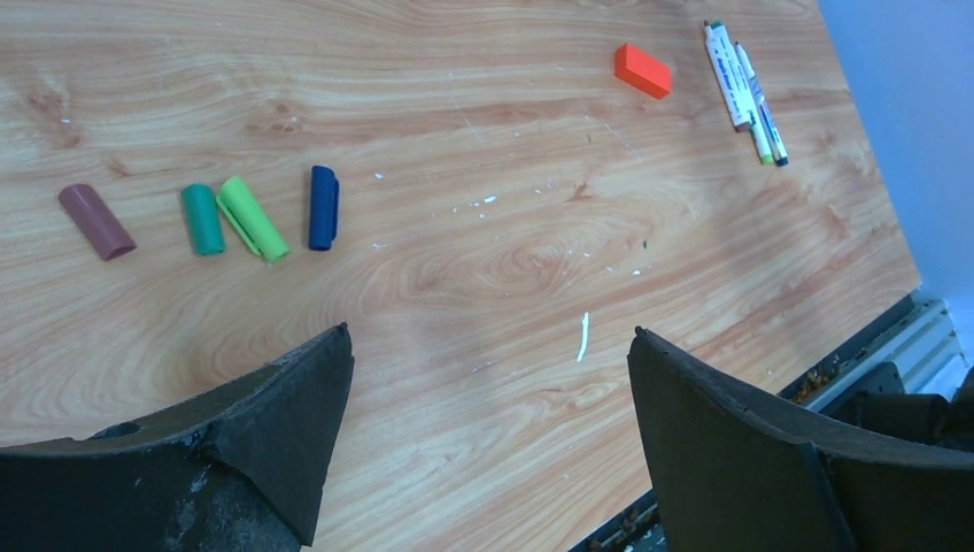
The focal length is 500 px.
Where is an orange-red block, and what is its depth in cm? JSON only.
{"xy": [640, 69], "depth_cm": 39.1}
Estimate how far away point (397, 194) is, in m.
0.28
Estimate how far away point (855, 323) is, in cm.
50.8
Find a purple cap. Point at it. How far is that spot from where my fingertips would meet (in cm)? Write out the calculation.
Where the fingertips would meet: at (491, 339), depth: about 14.9 cm
Purple cap: at (79, 198), depth: about 19.6 cm
Forward = object depth - fingertip depth = 19.6 - 14.9 = 4.7 cm
Right of the fingertips: about -16.4 cm
Down from the fingertips: about -5.0 cm
Straight-line distance = sqrt(forward^2 + right^2 + down^2) = sqrt(4.7^2 + (-16.4)^2 + (-5.0)^2) = 17.8 cm
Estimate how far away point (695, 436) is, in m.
0.10
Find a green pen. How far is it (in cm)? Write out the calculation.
Location: (248, 219)
Opposite edges: (224, 183), (276, 260)
Size in the image = sqrt((276 - 224)^2 + (260 - 183)^2) = 93 px
True size: about 4.1 cm
Depth = focal length * true size / size in the image = 500 * 4.1 / 93 = 22.0 cm
